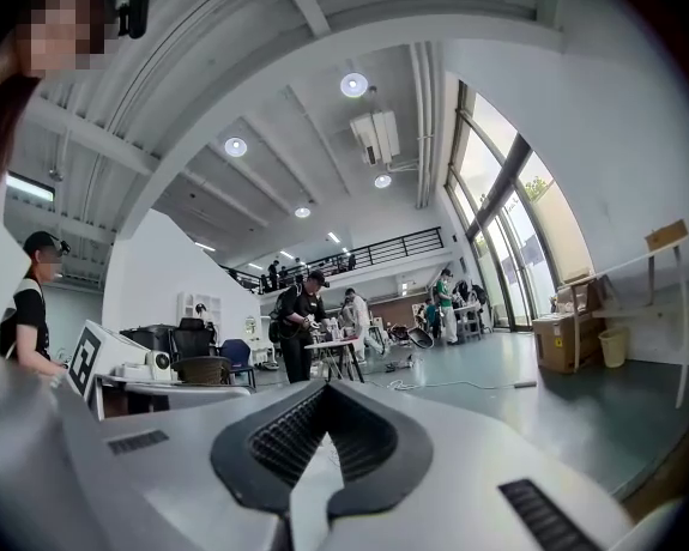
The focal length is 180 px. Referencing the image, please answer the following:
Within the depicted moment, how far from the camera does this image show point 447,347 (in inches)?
126.57

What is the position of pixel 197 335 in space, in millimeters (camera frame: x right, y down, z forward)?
(-1927, 766, 1865)

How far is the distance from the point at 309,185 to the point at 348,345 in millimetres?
5858

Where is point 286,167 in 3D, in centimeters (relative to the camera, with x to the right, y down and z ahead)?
(-173.6, -341.8, 510.0)

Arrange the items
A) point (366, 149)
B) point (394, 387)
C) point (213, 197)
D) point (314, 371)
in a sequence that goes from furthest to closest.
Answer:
1. point (213, 197)
2. point (366, 149)
3. point (314, 371)
4. point (394, 387)

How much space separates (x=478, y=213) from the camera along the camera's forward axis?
348.3 cm

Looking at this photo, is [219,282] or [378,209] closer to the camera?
[219,282]

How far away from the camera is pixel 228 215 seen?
5.935m

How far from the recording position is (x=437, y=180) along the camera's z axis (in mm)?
4681

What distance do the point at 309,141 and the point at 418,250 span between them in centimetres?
469.9

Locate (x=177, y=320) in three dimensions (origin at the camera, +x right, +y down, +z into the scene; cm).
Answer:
(-318.2, 80.6, 260.8)

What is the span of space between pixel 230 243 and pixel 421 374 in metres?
8.523

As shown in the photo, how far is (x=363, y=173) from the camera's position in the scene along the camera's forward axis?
5.713m

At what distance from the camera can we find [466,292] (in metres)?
4.099

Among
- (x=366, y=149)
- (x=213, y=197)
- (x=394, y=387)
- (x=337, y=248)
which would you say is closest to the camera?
(x=394, y=387)

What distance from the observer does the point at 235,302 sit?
4288mm

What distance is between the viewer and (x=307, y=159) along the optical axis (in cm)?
505.7

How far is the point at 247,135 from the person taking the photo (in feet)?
12.549

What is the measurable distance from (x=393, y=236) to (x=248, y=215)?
17.650ft

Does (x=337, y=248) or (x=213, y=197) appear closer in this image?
(x=213, y=197)

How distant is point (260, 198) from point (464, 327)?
7200 mm

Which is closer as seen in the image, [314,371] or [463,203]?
[314,371]

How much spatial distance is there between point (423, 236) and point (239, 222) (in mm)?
6856
